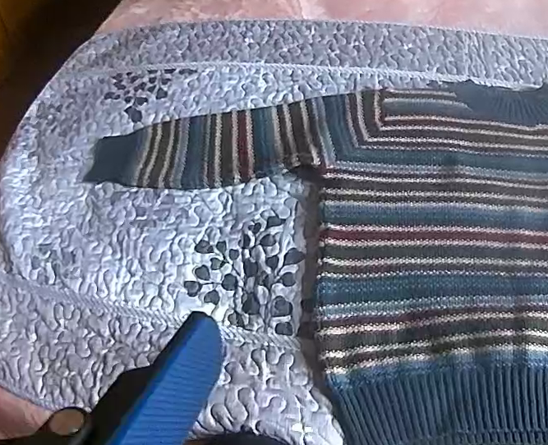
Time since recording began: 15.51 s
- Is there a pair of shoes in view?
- No, there are no shoes in view.
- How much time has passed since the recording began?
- 15.51 seconds have passed since the recording began.
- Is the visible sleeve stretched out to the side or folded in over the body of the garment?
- The visible sleeve is stretched out to the side.
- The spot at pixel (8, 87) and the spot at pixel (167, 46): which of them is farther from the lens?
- The spot at pixel (8, 87), by depth.
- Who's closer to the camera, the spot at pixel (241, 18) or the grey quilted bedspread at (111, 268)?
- The grey quilted bedspread at (111, 268) is nearer the lens.
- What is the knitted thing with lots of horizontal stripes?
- It is a sweater.
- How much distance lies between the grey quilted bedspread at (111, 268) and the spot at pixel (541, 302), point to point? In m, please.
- Looks like 0.569 m.
